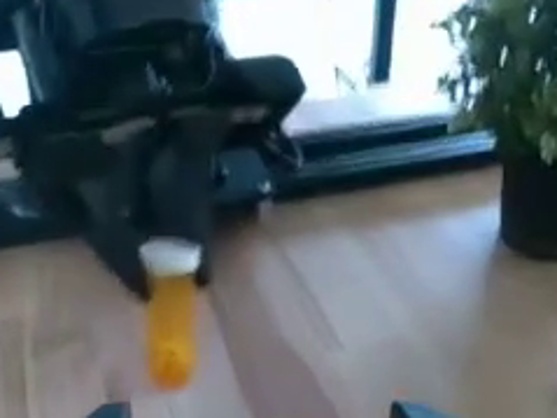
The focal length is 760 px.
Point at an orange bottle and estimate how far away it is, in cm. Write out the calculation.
Position in the image: (168, 255)
Edges: (170, 239), (170, 388)
Size in the image = 388 - 239 = 149 px
True size ≈ 6.5 cm
Distance from the camera = focal length * true size / size in the image = 760 * 6.5 / 149 = 33.2 cm
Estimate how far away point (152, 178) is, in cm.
34.9
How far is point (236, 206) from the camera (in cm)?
57.1
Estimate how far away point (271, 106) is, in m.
0.382
